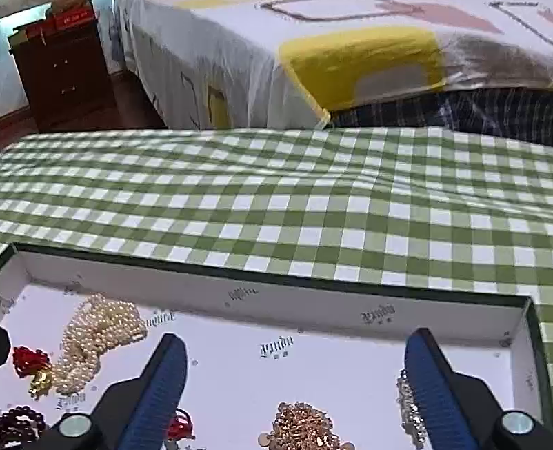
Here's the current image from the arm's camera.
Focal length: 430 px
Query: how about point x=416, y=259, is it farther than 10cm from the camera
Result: yes
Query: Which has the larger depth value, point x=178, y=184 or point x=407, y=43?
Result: point x=407, y=43
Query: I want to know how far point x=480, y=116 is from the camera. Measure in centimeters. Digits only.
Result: 54.8
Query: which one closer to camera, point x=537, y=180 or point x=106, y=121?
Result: point x=537, y=180
